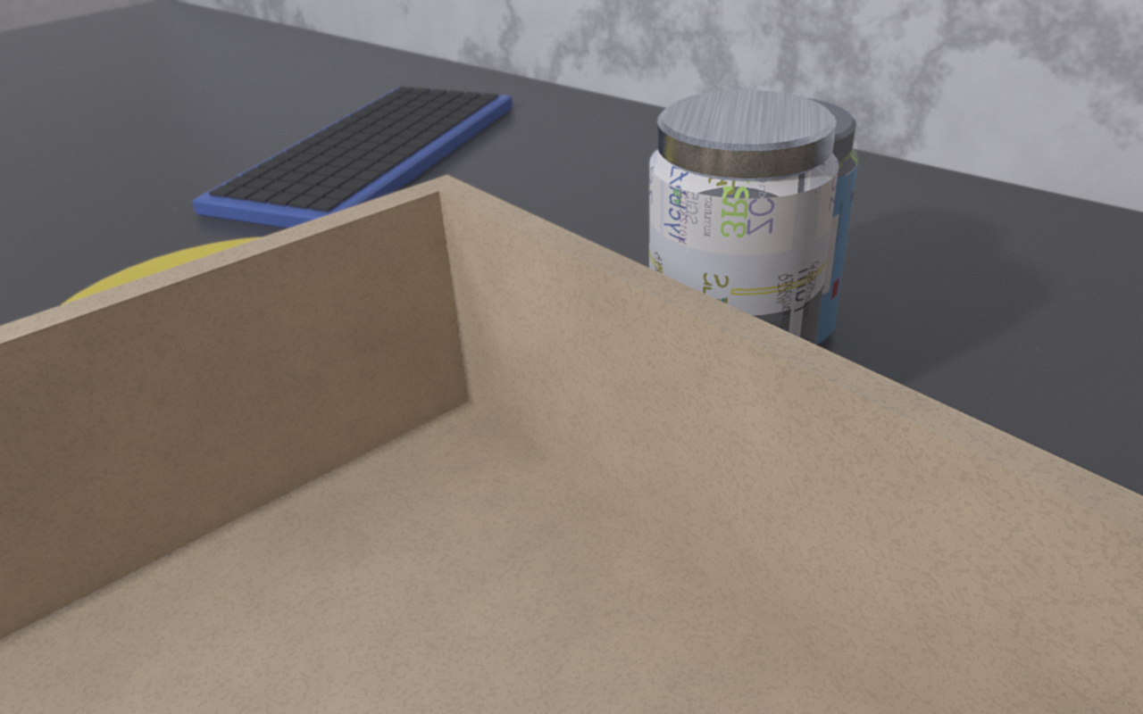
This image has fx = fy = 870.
Tell me the distance from the camera to the keyboard seen at column 354, row 157. I need it in cm. Digits only. Answer: 72.4
Which is nearer to us in this shot, the spot at pixel column 781, row 700 or the spot at pixel column 199, row 31? Answer: spot at pixel column 781, row 700
Of the spot at pixel column 988, row 602 and the spot at pixel column 120, row 364, which lies nearer to the camera? Answer: spot at pixel column 988, row 602
For the spot at pixel column 443, row 277 and the spot at pixel column 10, row 560, whose distance to the camera is larger? Answer: spot at pixel column 443, row 277
How far away from the viewer does the spot at pixel column 146, row 573 sit, in cm? Digits only. Answer: 36.4
